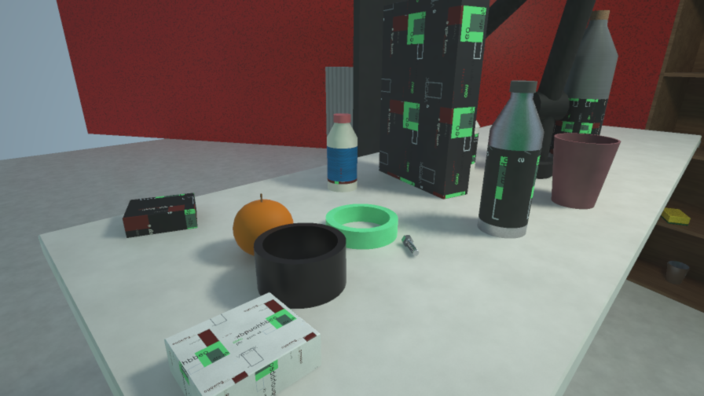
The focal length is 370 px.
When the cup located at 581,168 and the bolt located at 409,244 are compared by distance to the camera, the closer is the bolt.
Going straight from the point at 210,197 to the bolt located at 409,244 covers 366 mm.
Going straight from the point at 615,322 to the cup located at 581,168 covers 1120 mm.
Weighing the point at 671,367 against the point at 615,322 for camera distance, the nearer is the point at 671,367.
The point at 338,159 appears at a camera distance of 649 mm.
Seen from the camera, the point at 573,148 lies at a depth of 566 mm.
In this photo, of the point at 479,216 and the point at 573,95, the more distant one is the point at 573,95.
